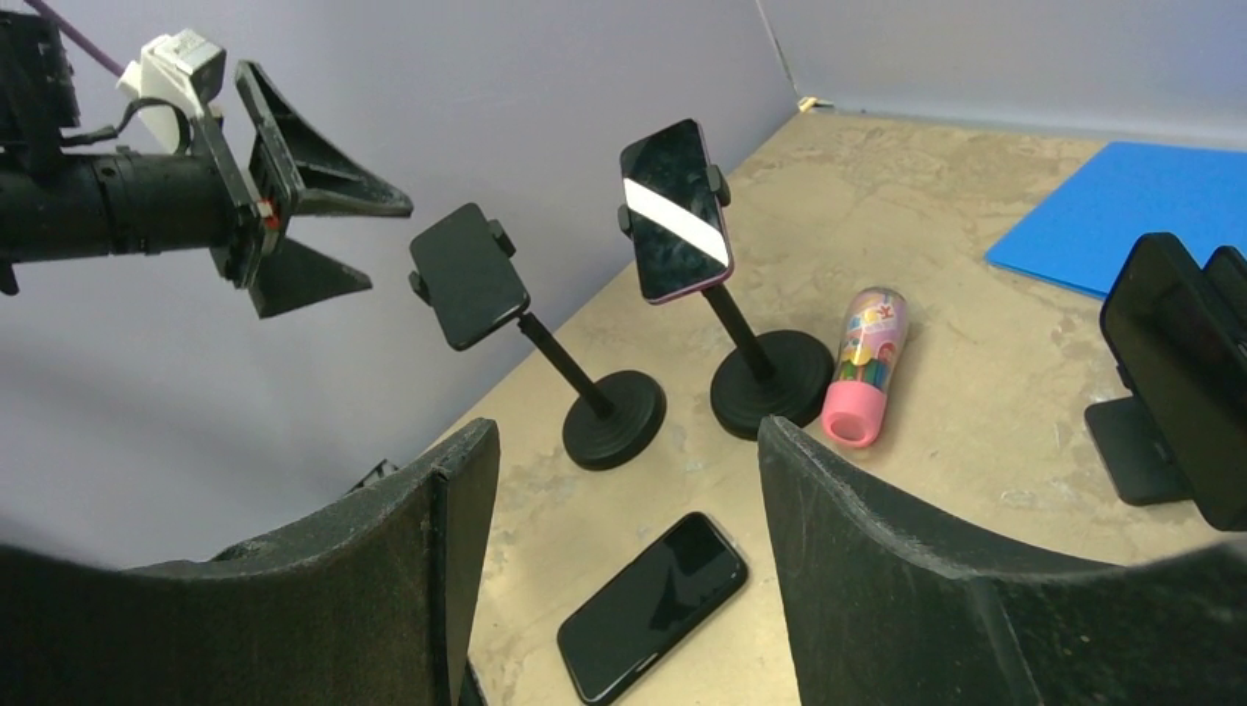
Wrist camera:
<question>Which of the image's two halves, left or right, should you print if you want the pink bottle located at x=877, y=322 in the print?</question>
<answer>right</answer>
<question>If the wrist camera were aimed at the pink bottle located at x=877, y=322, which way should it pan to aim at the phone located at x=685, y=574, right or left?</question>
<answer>left</answer>
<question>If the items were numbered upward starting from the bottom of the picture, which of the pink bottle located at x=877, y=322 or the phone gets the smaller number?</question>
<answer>the phone</answer>
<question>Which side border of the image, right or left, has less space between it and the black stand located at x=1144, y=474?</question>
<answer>right</answer>
